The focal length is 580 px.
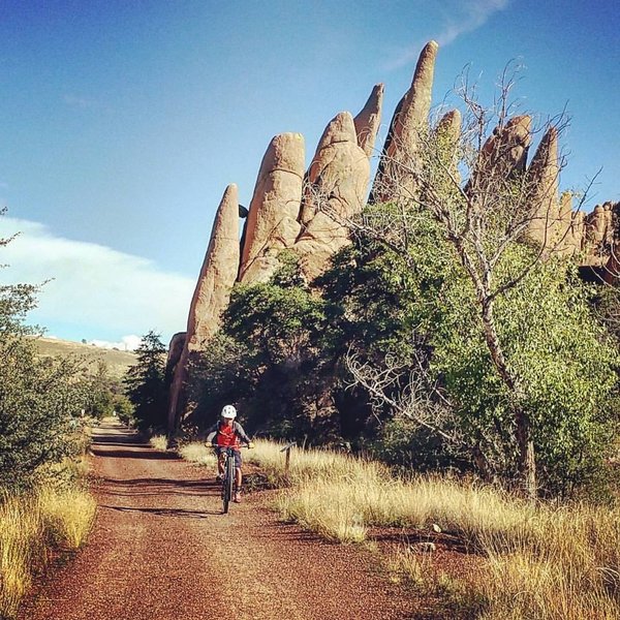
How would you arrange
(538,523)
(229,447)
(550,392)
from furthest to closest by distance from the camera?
(229,447) → (550,392) → (538,523)

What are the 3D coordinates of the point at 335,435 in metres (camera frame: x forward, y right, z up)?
(27.94, 1.23, -6.10)

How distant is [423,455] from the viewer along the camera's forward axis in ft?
47.3

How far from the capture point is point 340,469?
13.5m

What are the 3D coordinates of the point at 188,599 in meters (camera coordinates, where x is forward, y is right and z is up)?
(5.35, -1.13, -2.70)

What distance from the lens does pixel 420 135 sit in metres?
8.73

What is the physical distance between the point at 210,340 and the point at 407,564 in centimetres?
3456

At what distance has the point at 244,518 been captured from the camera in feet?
32.9

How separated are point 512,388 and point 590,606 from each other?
504cm

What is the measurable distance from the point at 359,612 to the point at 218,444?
6.09m

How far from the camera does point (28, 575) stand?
5586 millimetres

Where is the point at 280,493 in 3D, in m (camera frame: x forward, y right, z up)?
(12.30, -0.63, -3.92)

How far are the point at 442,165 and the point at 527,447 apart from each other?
4.65 metres

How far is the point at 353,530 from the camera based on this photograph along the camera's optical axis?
25.5ft

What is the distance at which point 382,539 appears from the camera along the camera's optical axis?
7770mm

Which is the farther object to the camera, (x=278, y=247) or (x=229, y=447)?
(x=278, y=247)

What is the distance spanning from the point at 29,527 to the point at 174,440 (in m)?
26.8

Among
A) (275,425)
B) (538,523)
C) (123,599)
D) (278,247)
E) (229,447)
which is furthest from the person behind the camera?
(278,247)

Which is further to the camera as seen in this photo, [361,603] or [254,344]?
[254,344]

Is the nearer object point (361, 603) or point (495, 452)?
point (361, 603)

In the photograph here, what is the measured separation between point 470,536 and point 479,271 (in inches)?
194

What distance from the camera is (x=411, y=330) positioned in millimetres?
11031

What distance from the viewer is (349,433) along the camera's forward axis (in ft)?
90.3
